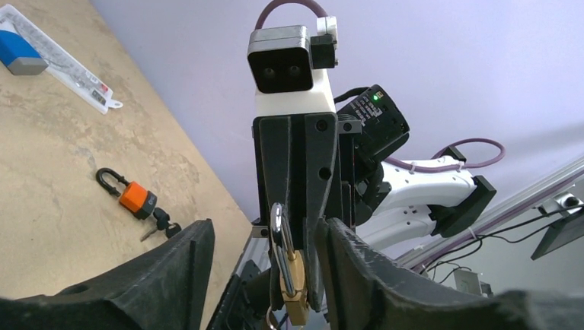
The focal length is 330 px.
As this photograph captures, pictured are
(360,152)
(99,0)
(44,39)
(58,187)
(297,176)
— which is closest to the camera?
(297,176)

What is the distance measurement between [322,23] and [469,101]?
62.3 cm

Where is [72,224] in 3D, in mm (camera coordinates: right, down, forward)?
(-234, 64, 339)

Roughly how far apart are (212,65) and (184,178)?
288 mm

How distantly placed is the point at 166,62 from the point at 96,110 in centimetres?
30.8

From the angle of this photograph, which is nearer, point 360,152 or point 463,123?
point 360,152

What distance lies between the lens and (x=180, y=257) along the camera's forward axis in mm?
100

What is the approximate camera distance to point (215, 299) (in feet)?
1.587

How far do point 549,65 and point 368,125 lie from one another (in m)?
0.648

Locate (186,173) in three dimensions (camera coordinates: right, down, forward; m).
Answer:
(-0.209, 0.018, 0.644)

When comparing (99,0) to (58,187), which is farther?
(99,0)

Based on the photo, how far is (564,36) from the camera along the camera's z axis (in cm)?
68.9

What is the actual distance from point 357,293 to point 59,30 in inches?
26.05

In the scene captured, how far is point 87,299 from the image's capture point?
0.193 ft

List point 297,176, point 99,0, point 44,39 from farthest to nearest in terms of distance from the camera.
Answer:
1. point 99,0
2. point 44,39
3. point 297,176

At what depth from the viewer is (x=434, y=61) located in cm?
71.7

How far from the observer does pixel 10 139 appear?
13.06 inches

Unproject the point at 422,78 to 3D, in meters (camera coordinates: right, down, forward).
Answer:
(0.285, -0.189, 0.725)

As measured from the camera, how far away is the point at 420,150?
0.760 meters

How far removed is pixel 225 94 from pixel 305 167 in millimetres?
598

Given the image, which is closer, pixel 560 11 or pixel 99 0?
pixel 560 11

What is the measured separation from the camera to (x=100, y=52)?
0.615m

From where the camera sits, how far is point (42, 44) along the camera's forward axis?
1.525ft
